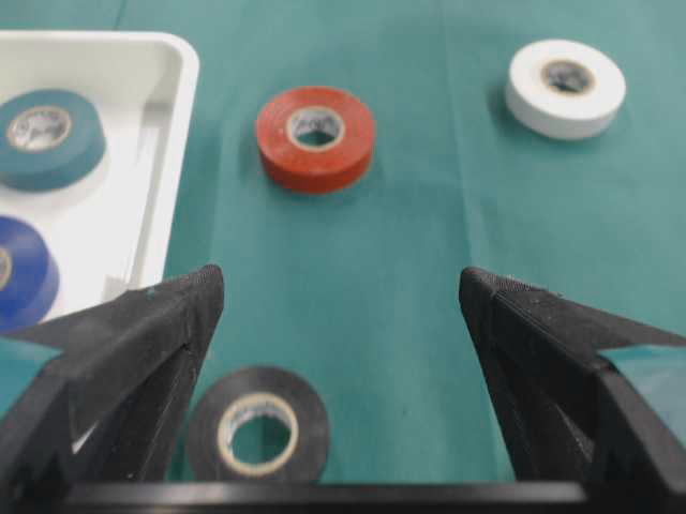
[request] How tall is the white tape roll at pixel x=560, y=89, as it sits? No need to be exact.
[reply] around 2 cm
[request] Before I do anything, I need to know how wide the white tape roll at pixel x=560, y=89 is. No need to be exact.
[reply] around 7 cm
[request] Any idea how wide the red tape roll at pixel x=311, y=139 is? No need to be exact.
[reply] around 7 cm
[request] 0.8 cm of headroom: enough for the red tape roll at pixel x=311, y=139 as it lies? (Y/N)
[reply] N
